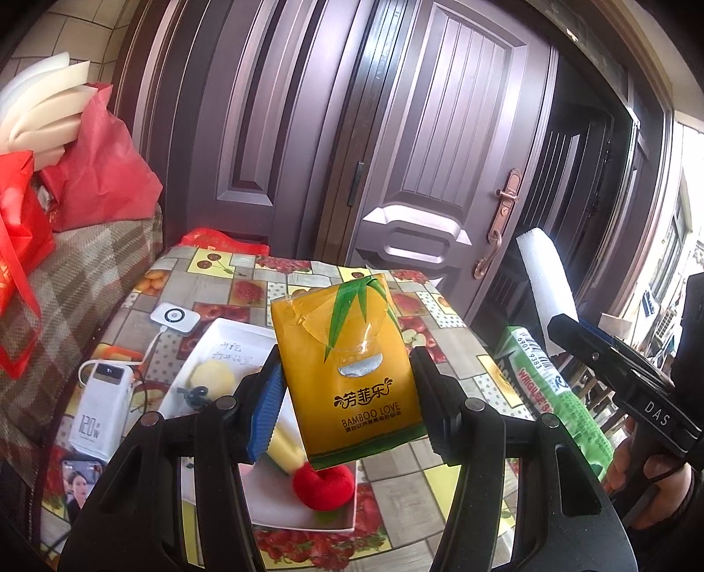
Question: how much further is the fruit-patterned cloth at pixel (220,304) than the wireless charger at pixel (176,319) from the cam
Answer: roughly 9.7 cm

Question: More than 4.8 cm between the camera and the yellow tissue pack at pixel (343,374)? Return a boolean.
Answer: true

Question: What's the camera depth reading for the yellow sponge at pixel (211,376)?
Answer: roughly 34.5 cm

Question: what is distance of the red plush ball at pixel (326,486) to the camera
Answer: roughly 23.3 cm

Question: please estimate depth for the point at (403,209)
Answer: roughly 100.5 cm

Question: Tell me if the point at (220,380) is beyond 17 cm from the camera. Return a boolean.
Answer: true

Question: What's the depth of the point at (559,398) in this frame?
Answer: roughly 53.0 cm

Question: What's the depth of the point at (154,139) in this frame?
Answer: roughly 55.8 cm

